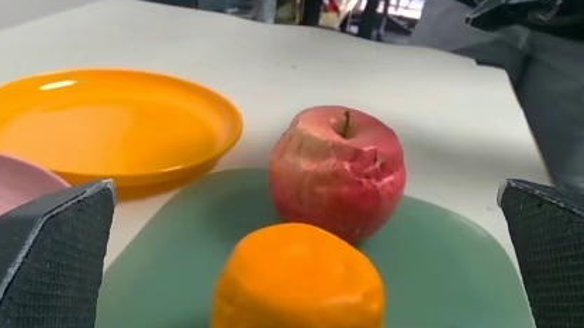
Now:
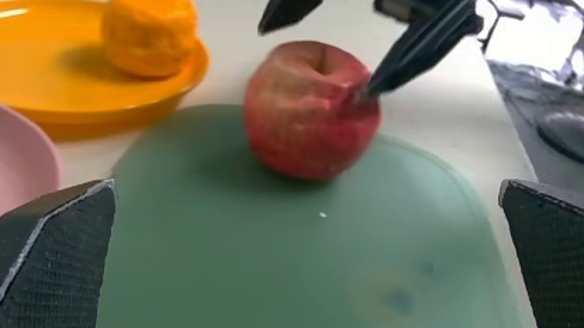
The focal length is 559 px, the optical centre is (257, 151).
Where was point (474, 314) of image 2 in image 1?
out of view
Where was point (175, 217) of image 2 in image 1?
[196, 277]
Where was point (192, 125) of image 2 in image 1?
[222, 189]
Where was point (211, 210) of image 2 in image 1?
hidden
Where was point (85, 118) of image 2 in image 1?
[118, 181]
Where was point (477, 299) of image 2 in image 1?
out of view
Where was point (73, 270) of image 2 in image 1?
on the gripper
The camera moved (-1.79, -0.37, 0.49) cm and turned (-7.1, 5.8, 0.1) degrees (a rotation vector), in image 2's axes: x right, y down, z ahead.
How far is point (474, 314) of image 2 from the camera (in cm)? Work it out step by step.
Same point in image 1: out of view, so can't triangulate
Depth by eye ≈ 24.8 cm
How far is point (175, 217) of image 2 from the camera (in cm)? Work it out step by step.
Same point in image 1: (196, 277)
Lens distortion: small
Corrected for the turn = (196, 277) rotated by (7.1, -5.8, -0.1) degrees = (140, 207)
Parallax in x = 140 - 175 = -35 px
Pixels from centre = 140 - 257 = -117 px
Depth = (focal length × move right - pixels from centre × move ahead) / parallax = (559 × (-1.79) - (-117) × 0.49) / (-35) = (-1000.61 - (-57.33)) / (-35) = -943.28 / (-35) = 27.0 cm
